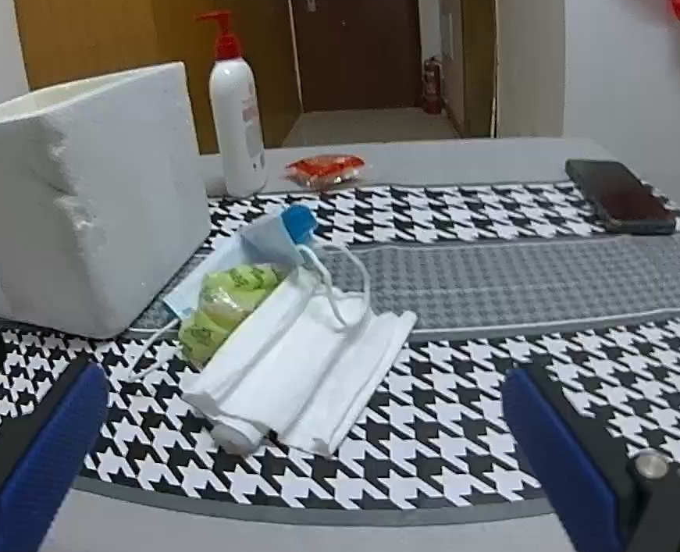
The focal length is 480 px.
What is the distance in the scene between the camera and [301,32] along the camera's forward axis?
354.3 cm

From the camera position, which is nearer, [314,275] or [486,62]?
[314,275]

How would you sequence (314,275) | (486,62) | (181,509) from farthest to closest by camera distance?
(486,62)
(314,275)
(181,509)

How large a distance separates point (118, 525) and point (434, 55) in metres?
3.979

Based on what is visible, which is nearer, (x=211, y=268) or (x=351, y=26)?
(x=211, y=268)

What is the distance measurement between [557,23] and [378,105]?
276.8 cm

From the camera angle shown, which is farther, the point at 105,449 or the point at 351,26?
the point at 351,26

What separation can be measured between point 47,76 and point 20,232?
1577 millimetres

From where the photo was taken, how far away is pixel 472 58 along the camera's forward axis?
2.581 meters

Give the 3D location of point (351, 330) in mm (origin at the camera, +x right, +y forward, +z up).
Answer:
(7, 282, -32)

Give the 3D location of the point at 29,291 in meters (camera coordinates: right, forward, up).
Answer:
(-0.222, 0.293, -0.016)

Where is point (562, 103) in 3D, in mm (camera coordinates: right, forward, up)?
(680, 1263, 498)

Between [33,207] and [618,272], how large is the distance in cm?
41.5

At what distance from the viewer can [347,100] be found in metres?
3.827

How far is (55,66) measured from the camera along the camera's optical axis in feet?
4.515

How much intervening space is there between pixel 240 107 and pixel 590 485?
1.497 feet

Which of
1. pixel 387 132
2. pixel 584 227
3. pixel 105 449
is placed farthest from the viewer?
pixel 387 132

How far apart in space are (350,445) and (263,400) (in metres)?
0.049

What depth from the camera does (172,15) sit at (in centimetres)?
141.1

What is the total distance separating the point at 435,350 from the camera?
0.282m

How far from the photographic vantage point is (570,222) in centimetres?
40.0

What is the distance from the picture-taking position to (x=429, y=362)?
0.273 meters

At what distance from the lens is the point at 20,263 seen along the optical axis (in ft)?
0.915
